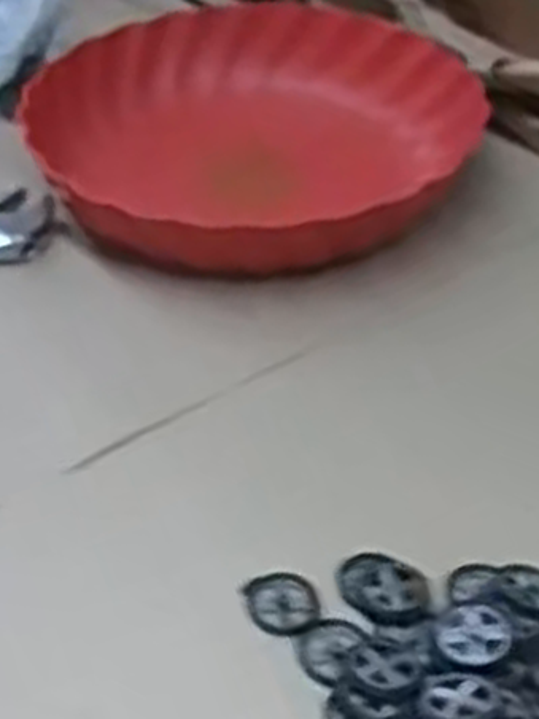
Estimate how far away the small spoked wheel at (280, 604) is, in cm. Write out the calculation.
Edges: (244, 604), (320, 604)
True size ≈ 2.9 cm
Apparent size = 320 - 244 = 76 px
Focal length ≈ 1280 px
Distance = focal length · true size / apparent size = 1280 · 2.9 / 76 = 48.8 cm
